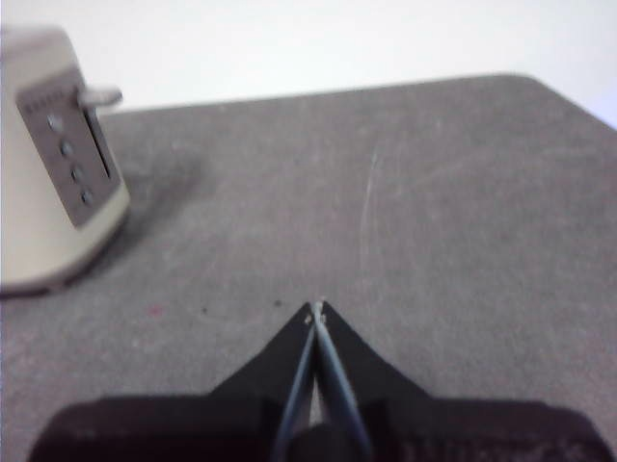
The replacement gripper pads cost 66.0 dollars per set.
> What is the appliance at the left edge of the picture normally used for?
It looks like a toaster, which is normally used for browning slices of bread.
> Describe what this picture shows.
A pale appliance with a dark control panel stands at the left of a mostly bare dark grey surface, with dark gripper fingers at the bottom edge.
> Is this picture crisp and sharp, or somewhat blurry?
The picture is somewhat blurry, with soft edges and little fine detail.
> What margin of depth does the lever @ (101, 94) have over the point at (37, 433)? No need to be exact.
9 centimeters more distance.
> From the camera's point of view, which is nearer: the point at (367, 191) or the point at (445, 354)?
The point at (445, 354).
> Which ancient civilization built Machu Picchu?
The Inca
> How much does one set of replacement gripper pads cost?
One set costs 66.0 dollars.
